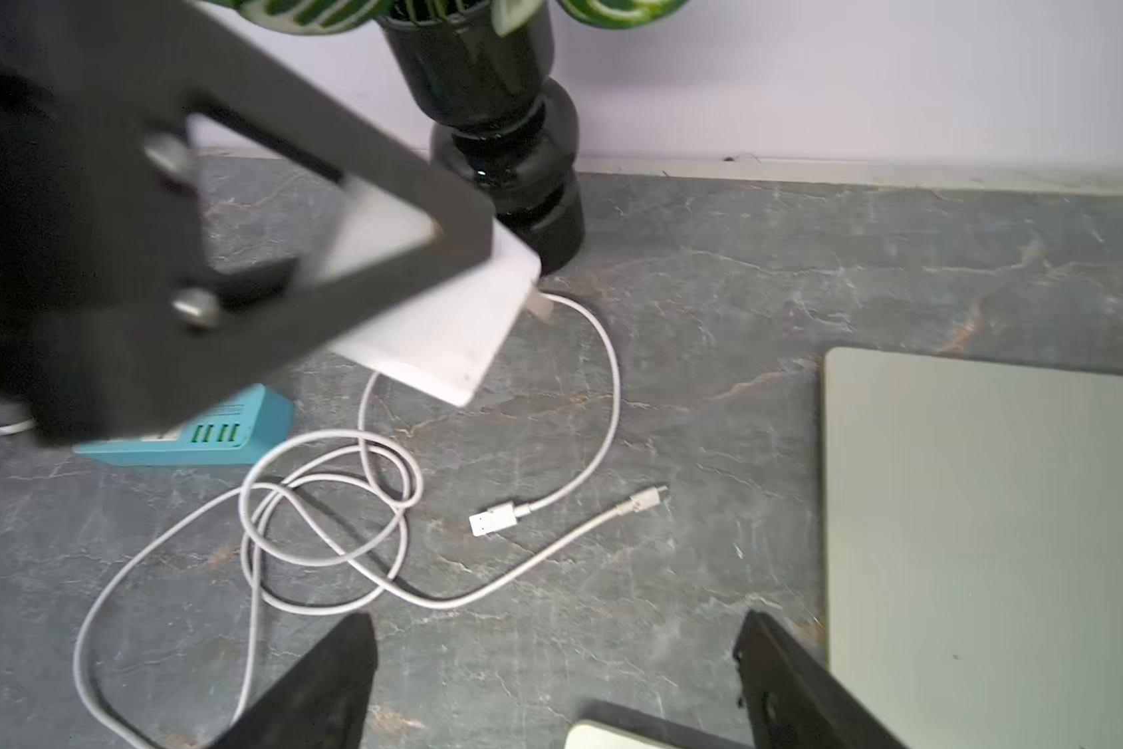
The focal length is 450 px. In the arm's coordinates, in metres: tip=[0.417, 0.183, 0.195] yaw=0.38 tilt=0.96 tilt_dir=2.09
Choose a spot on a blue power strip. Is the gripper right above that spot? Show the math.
Blue power strip: pixel (245, 425)
Going straight down, the gripper lands at: (610, 644)
Gap right in the picture ≈ -0.247 m
Gap up in the picture ≈ 0.125 m
Picture right, in the arm's axes = (cos(yaw), sin(yaw)) = (cos(0.38), sin(0.38)) = (0.929, 0.371)
Picture up, in the arm's axes = (-sin(yaw), cos(yaw)) = (-0.371, 0.929)
Move = gap right · picture right + gap up · picture up = -0.247 · (0.929, 0.371) + 0.125 · (-0.371, 0.929) = (-0.276, 0.024) m
Target = tip + move = (0.417, 0.183) + (-0.276, 0.024) = (0.141, 0.207) m
Distance to move = √((-0.276)² + 0.024²) = 0.277 m
Lined up (within 0.02 m)? 0.277 ≥ 0.02, so no
